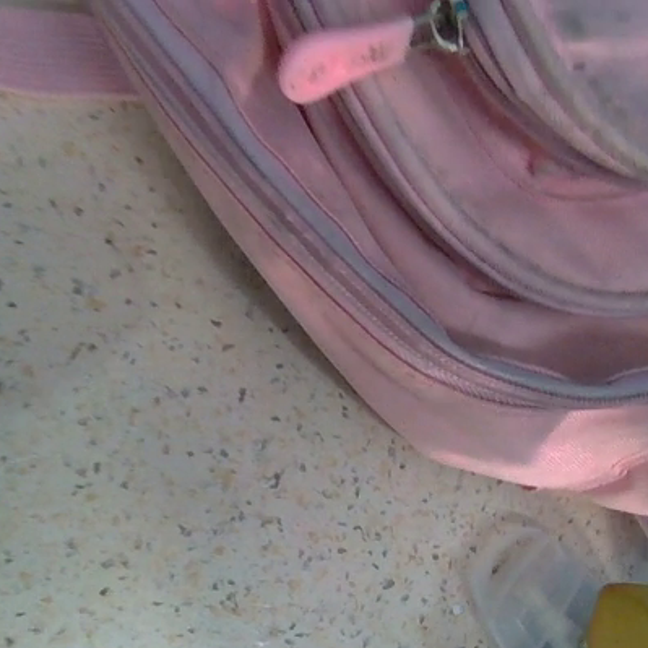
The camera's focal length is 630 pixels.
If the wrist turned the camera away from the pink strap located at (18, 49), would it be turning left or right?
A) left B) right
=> B
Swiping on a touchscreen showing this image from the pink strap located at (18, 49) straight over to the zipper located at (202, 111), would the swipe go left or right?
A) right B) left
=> A
